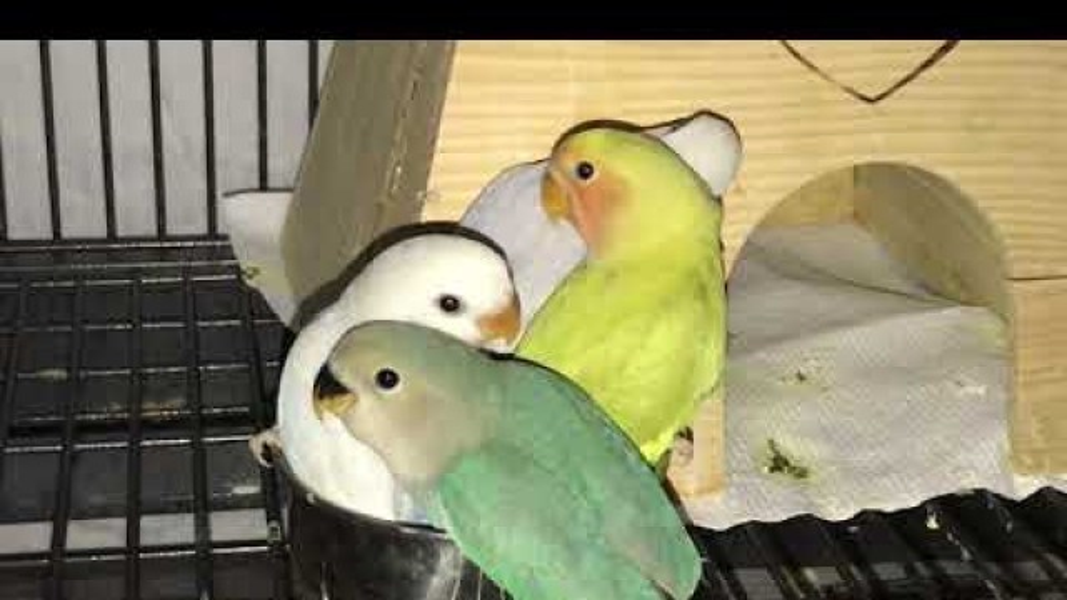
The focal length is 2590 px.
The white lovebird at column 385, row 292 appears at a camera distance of 0.733m.
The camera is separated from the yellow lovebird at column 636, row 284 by 0.756m.
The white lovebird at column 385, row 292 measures 0.051m across.
